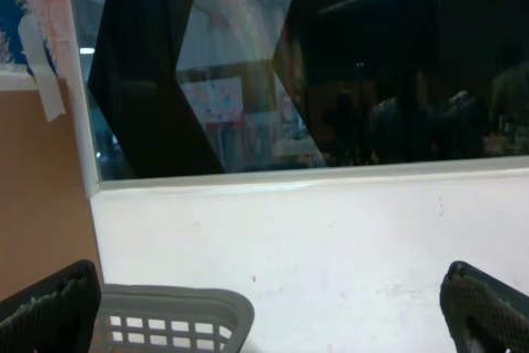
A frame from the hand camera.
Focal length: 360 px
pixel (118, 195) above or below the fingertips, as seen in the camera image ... Above.
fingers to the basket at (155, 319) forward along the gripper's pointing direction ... 25.6 cm.
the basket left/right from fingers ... Left: 14.7 cm.
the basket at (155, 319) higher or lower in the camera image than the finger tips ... Lower.
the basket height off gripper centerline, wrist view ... Down: 33.0 cm.
